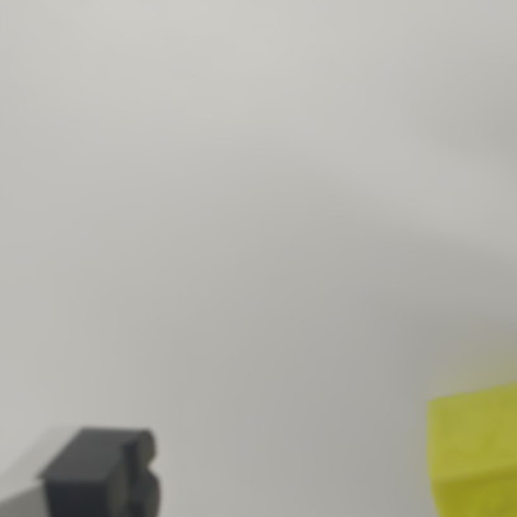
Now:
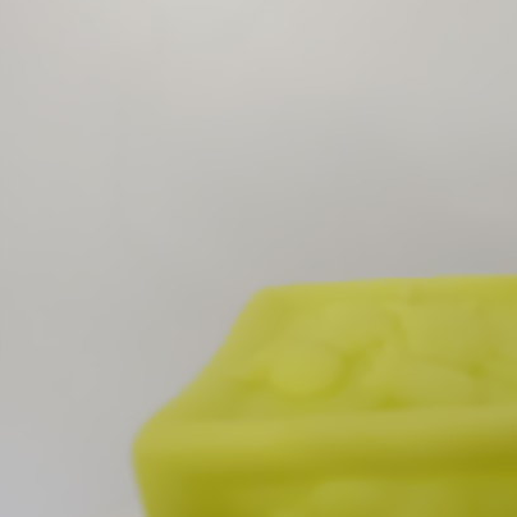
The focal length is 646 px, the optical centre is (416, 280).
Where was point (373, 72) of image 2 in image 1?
[444, 300]
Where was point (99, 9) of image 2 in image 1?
[131, 288]
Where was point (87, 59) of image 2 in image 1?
[127, 341]
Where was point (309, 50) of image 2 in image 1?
[369, 290]
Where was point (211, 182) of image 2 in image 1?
[282, 441]
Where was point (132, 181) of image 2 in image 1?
[195, 454]
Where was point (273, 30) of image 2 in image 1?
[326, 276]
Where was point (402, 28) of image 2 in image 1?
[472, 251]
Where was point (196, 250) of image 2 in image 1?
[276, 512]
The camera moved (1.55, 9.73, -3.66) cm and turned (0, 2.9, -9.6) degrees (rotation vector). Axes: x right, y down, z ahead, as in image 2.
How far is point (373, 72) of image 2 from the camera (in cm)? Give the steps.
Same point in image 1: (444, 300)
Lens distortion: small
Without the rotation = (444, 300) rotated by (0, -2.9, 9.6) degrees = (408, 302)
Disparity in y = 302 - 72 = 230 px
Pixels from centre = 302 - 280 = 22 px
Depth = (focal length · move down - pixels from centre · move ahead) / disparity = (646 · 9.73 - 22 · (-3.66)) / 230 = (6285.58 - (-80.52)) / 230 = 6366.1 / 230 = 27.7 cm
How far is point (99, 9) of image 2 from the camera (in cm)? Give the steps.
Same point in image 1: (131, 288)
Lens distortion: small
Without the rotation = (131, 288) rotated by (0, -2.9, 9.6) degrees = (94, 237)
Disparity in y = 237 - 9 = 228 px
Pixels from centre = 237 - 280 = -43 px
Depth = (focal length · move down - pixels from centre · move ahead) / disparity = (646 · 9.73 - (-43) · (-3.66)) / 228 = (6285.58 - 157.38) / 228 = 6128.2 / 228 = 26.9 cm
